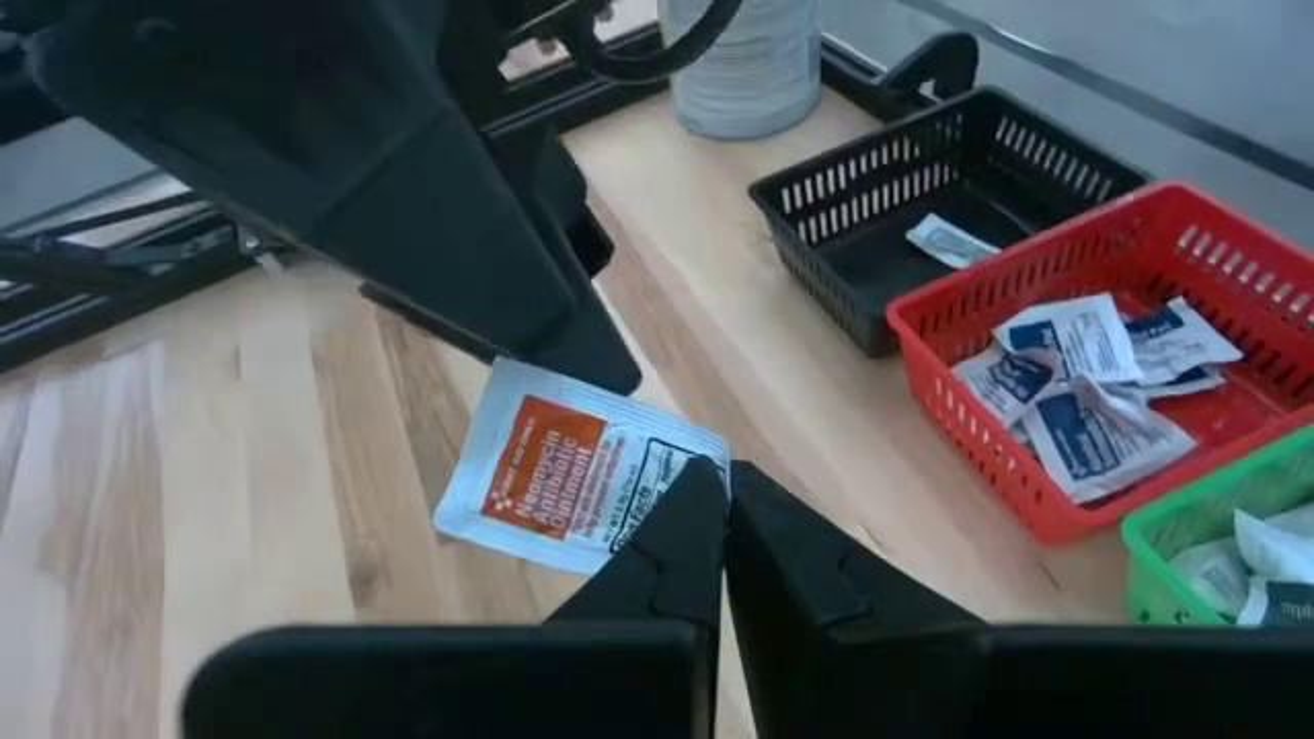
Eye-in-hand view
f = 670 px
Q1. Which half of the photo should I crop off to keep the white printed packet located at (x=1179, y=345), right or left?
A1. Left

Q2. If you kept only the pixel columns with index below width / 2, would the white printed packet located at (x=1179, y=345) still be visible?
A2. No

